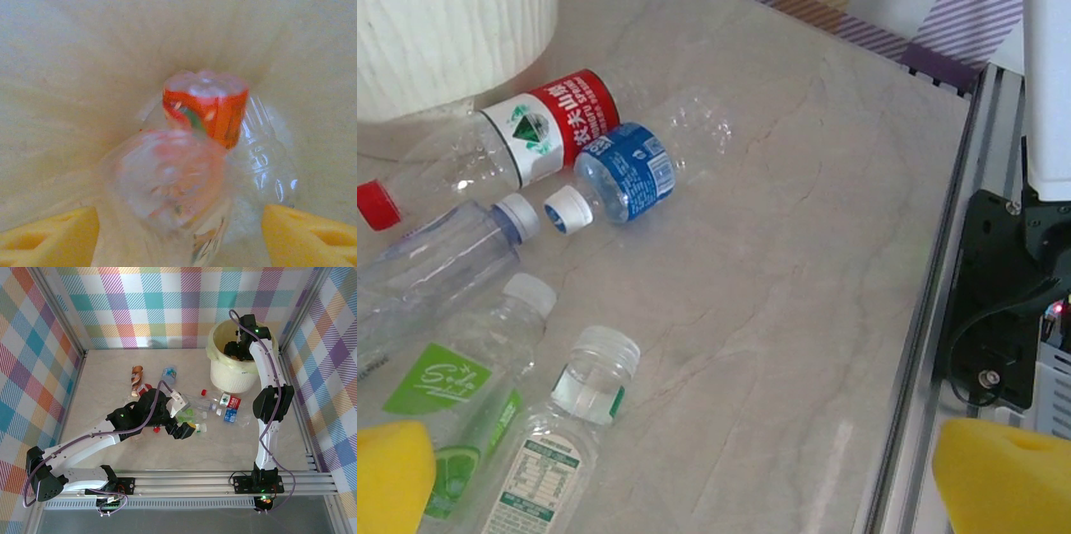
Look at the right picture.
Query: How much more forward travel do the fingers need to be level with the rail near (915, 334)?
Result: About 25.3 cm.
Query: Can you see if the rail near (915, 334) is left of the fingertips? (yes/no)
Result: no
